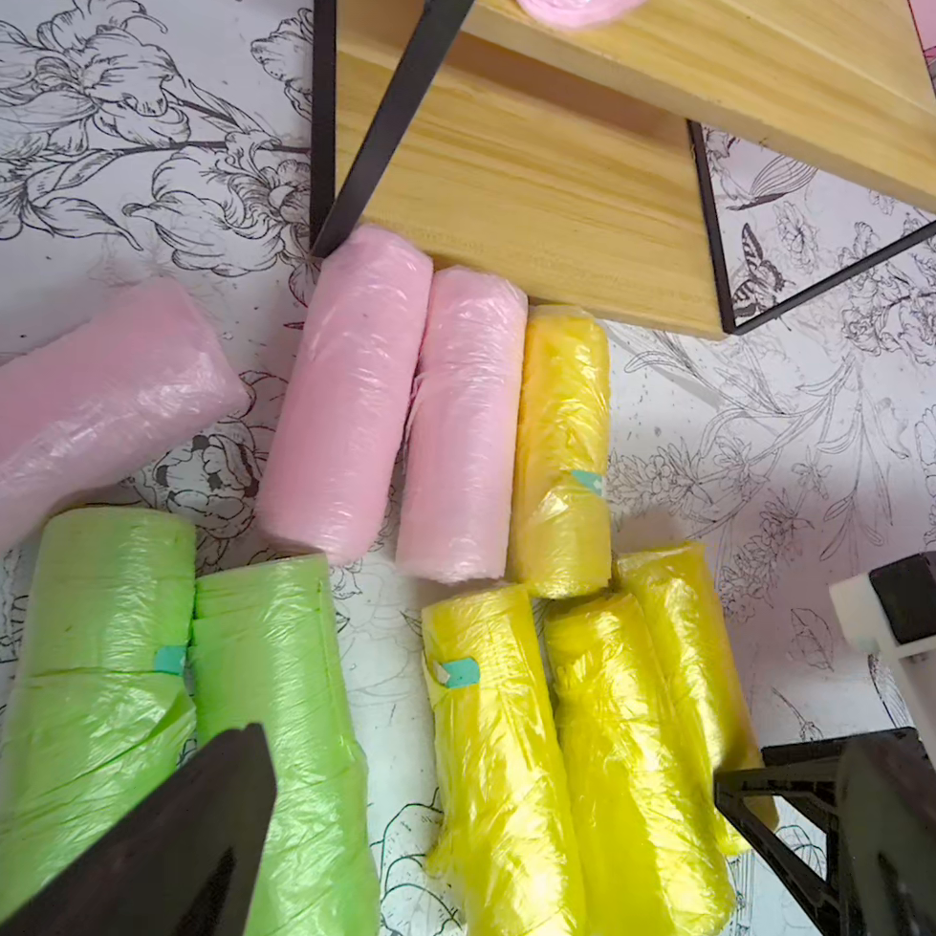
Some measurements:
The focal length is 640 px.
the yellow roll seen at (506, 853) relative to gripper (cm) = 2.2 left, 17.7 down, 9.1 forward
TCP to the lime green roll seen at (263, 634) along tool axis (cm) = 10.9
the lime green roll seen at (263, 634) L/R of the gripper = left
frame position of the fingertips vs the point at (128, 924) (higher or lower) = higher
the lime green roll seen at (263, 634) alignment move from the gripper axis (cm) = 10.6 left, 8.4 down
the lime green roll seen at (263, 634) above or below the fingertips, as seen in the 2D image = above
